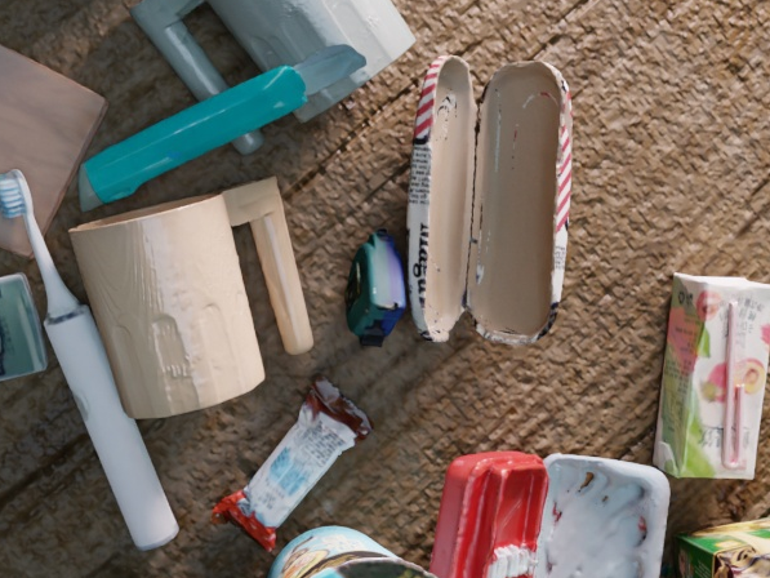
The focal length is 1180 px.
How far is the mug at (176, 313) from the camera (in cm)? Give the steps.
Endpoints: (97, 327), (299, 276)
True size: about 11.3 cm
Size in pixels = sqrt((299 - 97)^2 + (327 - 276)^2) = 208 px
Depth = focal length * true size / size in pixels = 1180 * 11.3 / 208 = 64.1 cm
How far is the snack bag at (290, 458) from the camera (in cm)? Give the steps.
Endpoints: (349, 399), (244, 531)
True size: about 9.8 cm
Size in pixels = sqrt((349 - 244)^2 + (531 - 399)^2) = 169 px
Depth = focal length * true size / size in pixels = 1180 * 9.8 / 169 = 68.4 cm
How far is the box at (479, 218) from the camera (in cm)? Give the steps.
Endpoints: (515, 62), (501, 344)
True size: about 15.8 cm
Size in pixels = sqrt((515 - 501)^2 + (344 - 62)^2) = 282 px
Depth = focal length * true size / size in pixels = 1180 * 15.8 / 282 = 66.1 cm
